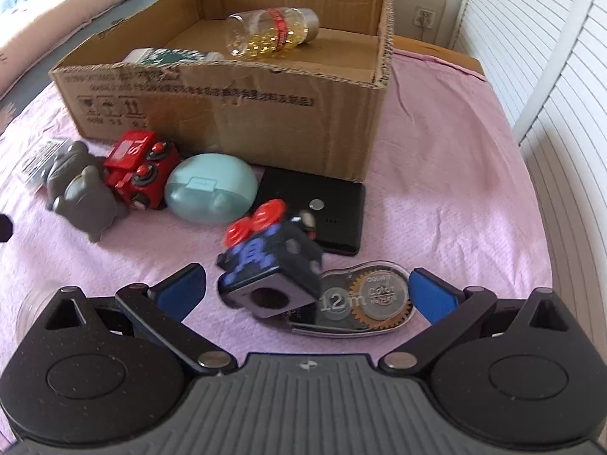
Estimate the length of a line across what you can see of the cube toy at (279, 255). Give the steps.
Physical size ≈ 4.5 cm
Endpoints: (221, 274), (316, 244)
Size in pixels = √((316 - 221)² + (274 - 244)²) = 100 px
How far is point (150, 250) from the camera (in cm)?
17.4
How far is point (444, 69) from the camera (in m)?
0.32
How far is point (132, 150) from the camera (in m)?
0.19
